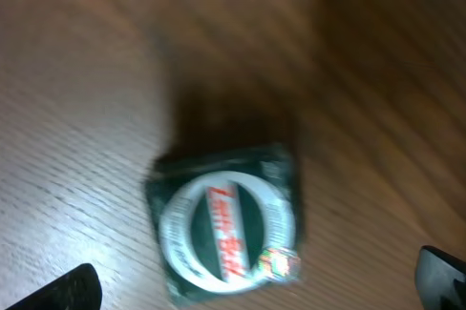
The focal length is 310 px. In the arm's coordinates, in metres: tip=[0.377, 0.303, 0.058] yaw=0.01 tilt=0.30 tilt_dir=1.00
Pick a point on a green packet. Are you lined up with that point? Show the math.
Green packet: pixel (224, 196)
Where the gripper would land: (233, 238)
Gap right in the picture ≈ -0.003 m
Gap up in the picture ≈ 0.019 m
Picture right, in the arm's axes = (cos(yaw), sin(yaw)) = (cos(0.01), sin(0.01)) = (1.000, 0.010)
Picture up, in the arm's axes = (-sin(yaw), cos(yaw)) = (-0.010, 1.000)
Move = gap right × picture right + gap up × picture up = -0.003 × (1.000, 0.010) + 0.019 × (-0.010, 1.000) = (-0.003, 0.019) m
Goal = tip + move = (0.377, 0.303) + (-0.003, 0.019) = (0.374, 0.322) m
Distance to move = √((-0.003)² + 0.019²) = 0.019 m
Lined up (within 0.02 m)? 0.019 < 0.02, so yes
